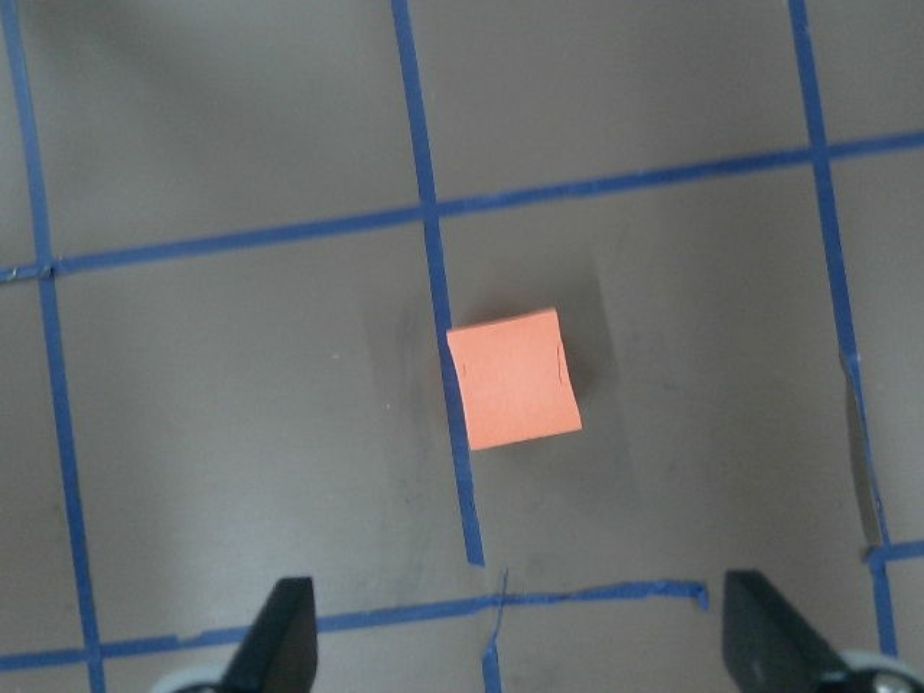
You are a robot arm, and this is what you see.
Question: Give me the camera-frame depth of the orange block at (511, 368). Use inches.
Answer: 13.8 in

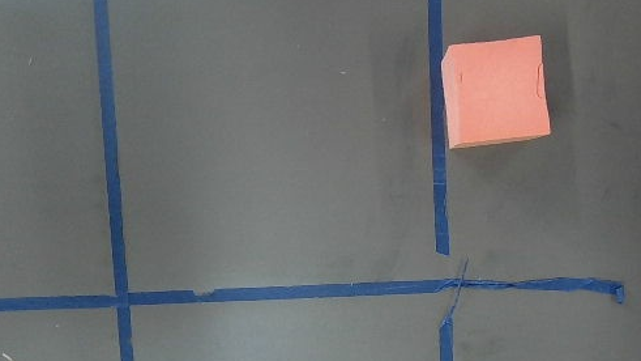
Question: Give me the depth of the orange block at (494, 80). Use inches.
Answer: 15.4 in

